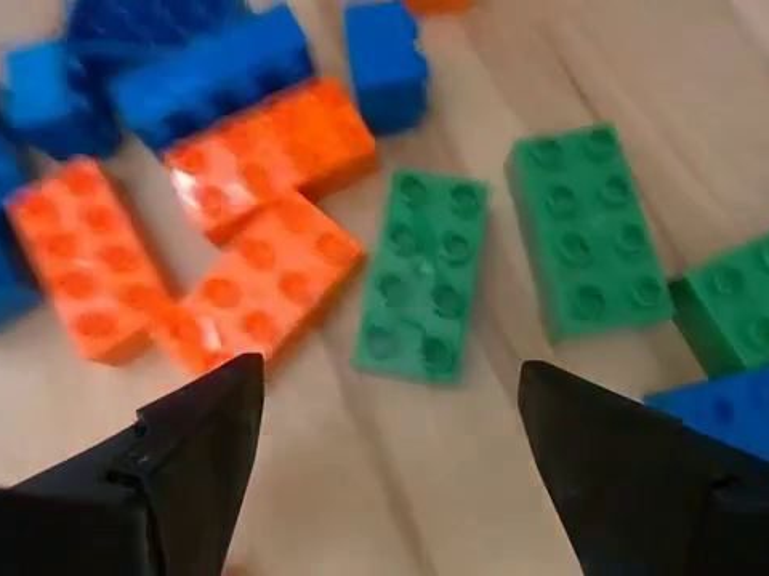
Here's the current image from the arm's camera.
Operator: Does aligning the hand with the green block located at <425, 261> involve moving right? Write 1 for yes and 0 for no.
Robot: 1
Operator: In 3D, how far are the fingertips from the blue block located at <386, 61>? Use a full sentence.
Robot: Measured at the fingertips, my distance to the blue block located at <386, 61> is 4.2 in.
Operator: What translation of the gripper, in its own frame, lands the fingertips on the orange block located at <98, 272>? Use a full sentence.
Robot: I can touch the orange block located at <98, 272> with my fingertips by moving 3.6 in to the left, 0.2 in up and 2.4 in forward.
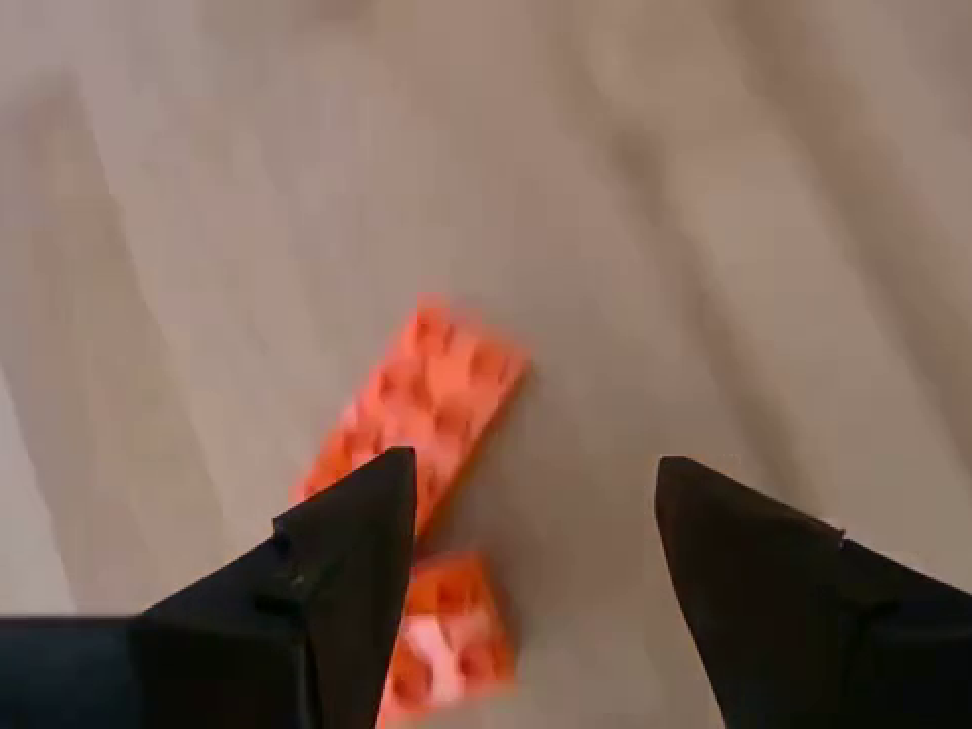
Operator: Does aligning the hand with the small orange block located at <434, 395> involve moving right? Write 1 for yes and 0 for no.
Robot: 0
